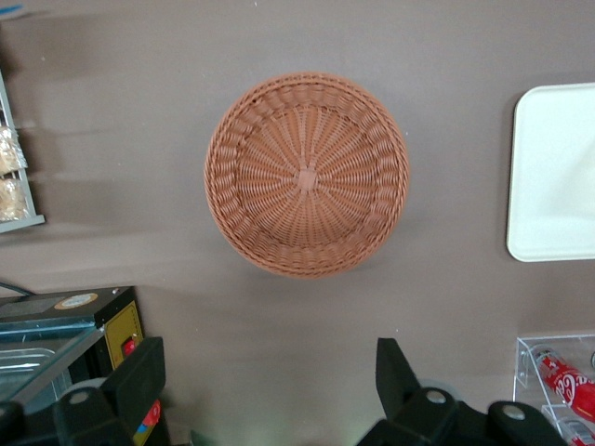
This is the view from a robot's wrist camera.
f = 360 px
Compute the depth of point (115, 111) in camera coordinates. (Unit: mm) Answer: 563 mm
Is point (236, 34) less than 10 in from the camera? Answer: no
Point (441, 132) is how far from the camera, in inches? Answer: 21.5 in
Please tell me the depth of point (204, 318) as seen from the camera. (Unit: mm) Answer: 630 mm
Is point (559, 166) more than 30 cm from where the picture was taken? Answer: yes
